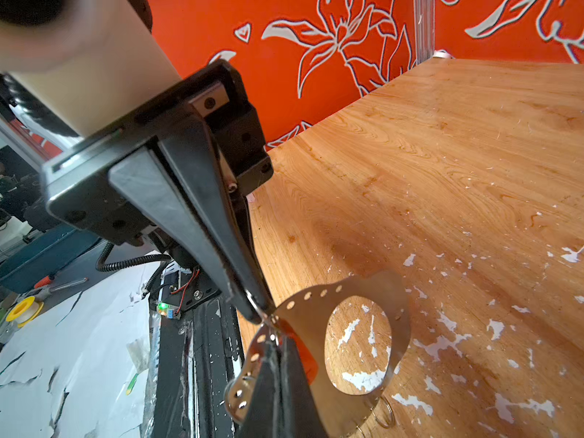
Query: Let me know the depth of point [177, 224]. (Unit: cm) No need to be exact.
Result: 9
Query: depth of point [137, 104]
(Unit: cm) No need to be exact.
Result: 11
Query: Of point [419, 118] and point [289, 139], is the latter farther from the camera? (Y/N)
Result: Y
